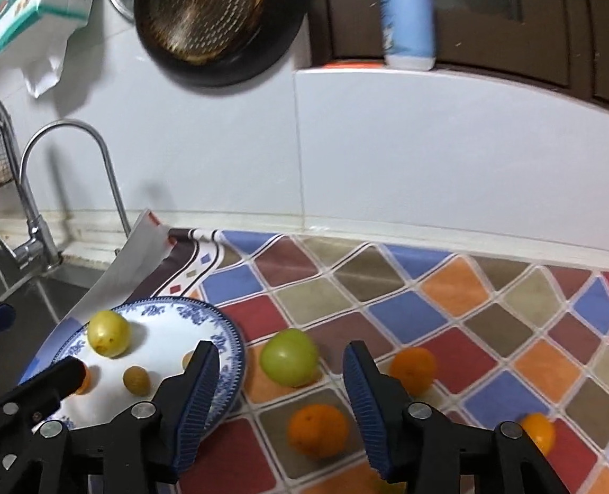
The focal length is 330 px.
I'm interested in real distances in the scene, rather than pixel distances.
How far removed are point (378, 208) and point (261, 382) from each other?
0.805 feet

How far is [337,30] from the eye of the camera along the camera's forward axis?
1.167 feet

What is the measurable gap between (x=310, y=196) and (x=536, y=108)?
306mm

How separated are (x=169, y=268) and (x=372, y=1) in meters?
0.460

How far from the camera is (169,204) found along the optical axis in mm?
475

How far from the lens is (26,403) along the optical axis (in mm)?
81

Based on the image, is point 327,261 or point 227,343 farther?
point 327,261

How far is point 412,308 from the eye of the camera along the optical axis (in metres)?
0.347

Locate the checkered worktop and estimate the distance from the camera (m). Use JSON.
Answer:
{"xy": [487, 318], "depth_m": 0.320}

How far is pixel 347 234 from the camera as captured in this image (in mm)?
411

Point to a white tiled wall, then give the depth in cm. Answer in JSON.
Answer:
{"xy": [436, 150], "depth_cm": 34.0}

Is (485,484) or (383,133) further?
(383,133)

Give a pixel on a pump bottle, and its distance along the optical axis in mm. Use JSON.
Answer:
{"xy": [407, 1], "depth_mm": 267}

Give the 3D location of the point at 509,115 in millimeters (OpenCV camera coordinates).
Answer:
(232, -148, 293)

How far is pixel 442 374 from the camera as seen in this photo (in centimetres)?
26.4

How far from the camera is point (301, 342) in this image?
10.05 inches

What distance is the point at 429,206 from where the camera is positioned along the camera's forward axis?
37.5 centimetres

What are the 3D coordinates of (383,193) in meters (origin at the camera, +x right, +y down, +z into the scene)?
(0.095, -0.065, 0.383)

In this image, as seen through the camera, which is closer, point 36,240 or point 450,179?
point 450,179

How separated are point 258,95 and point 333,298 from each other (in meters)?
0.256

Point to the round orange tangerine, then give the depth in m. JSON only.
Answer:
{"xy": [318, 430], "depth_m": 0.195}
